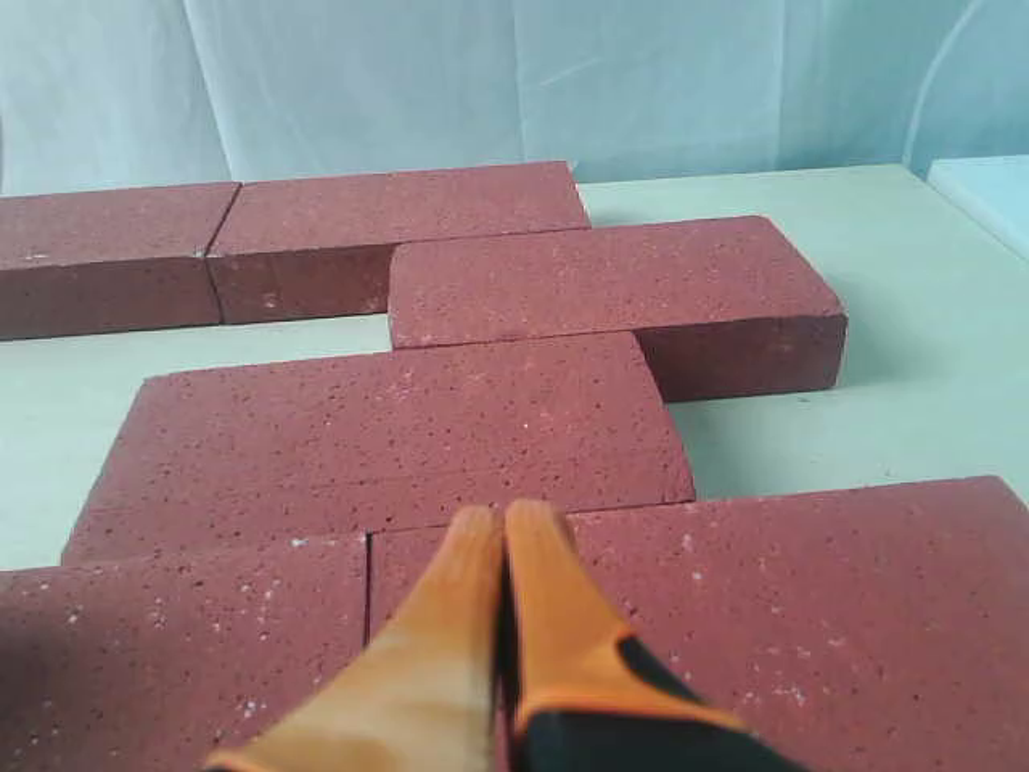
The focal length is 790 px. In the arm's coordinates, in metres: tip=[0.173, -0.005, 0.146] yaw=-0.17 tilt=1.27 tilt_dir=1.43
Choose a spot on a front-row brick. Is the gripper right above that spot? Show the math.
Front-row brick: pixel (377, 441)
Spot straight below the gripper: below the image
Gap right in the image ≈ -0.063 m
Gap up in the image ≈ 0.166 m
Image right, in the arm's axes = (cos(yaw), sin(yaw)) = (cos(-0.17), sin(-0.17)) = (0.986, -0.169)
Image up, in the arm's axes = (-sin(yaw), cos(yaw)) = (0.169, 0.986)
Move = gap right * image right + gap up * image up = -0.063 * (0.986, -0.169) + 0.166 * (0.169, 0.986) = (-0.034, 0.174) m
Goal = tip + move = (0.173, -0.005) + (-0.034, 0.174) = (0.139, 0.169) m
Distance to move = sqrt((-0.034)^2 + 0.174^2) = 0.177 m
Lined up (within 0.02 m)? 0.177 >= 0.02, so no
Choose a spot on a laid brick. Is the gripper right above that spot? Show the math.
Laid brick: pixel (730, 314)
Spot straight below the gripper: below the image
Gap right in the image ≈ 0.105 m
Gap up in the image ≈ 0.255 m
Image right, in the arm's axes = (cos(yaw), sin(yaw)) = (cos(-0.17), sin(-0.17)) = (0.986, -0.169)
Image up, in the arm's axes = (-sin(yaw), cos(yaw)) = (0.169, 0.986)
Move = gap right * image right + gap up * image up = 0.105 * (0.986, -0.169) + 0.255 * (0.169, 0.986) = (0.147, 0.234) m
Goal = tip + move = (0.173, -0.005) + (0.147, 0.234) = (0.320, 0.229) m
Distance to move = sqrt(0.147^2 + 0.234^2) = 0.276 m
Lined up (within 0.02 m)? 0.276 >= 0.02, so no
